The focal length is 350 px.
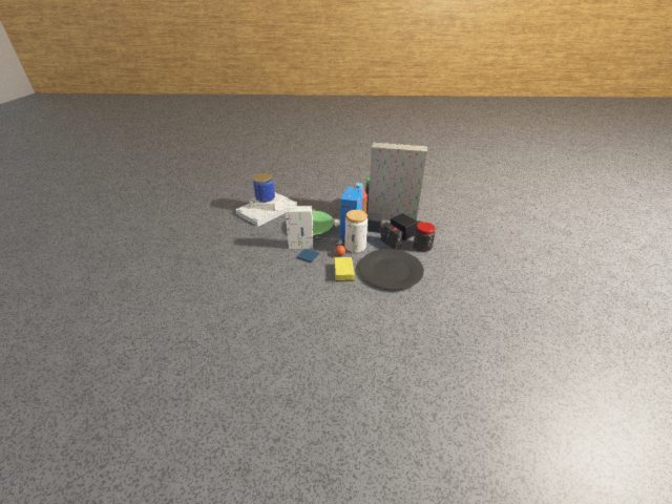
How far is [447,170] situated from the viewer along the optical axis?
1.970m

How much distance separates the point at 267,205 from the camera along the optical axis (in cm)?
155.1

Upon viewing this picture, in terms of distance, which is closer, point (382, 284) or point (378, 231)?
point (382, 284)

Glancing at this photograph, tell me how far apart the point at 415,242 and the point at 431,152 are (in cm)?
106.1

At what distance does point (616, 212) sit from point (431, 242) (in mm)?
962

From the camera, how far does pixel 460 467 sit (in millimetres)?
740

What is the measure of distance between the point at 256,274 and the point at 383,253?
1.554 feet

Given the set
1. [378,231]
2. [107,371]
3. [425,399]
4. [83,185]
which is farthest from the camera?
[83,185]

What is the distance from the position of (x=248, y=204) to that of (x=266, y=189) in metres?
0.153

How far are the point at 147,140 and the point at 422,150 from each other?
1954 millimetres

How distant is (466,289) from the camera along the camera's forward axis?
1.184 meters

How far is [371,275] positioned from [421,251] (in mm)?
255

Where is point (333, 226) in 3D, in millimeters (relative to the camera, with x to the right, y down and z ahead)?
(-11, -110, 1503)

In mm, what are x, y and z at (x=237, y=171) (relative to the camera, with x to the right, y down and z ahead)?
(-547, -448, 1963)

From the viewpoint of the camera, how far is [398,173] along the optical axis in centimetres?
140.5

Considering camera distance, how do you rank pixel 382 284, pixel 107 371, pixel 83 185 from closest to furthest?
1. pixel 107 371
2. pixel 382 284
3. pixel 83 185

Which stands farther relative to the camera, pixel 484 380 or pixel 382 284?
pixel 382 284

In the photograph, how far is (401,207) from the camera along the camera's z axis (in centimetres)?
148.8

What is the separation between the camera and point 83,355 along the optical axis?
970 millimetres

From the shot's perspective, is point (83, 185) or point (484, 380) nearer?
point (484, 380)

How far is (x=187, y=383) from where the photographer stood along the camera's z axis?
89.9 cm

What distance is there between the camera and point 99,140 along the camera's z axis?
2385 mm

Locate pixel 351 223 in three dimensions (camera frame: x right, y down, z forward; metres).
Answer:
(0.055, -0.105, 1.275)
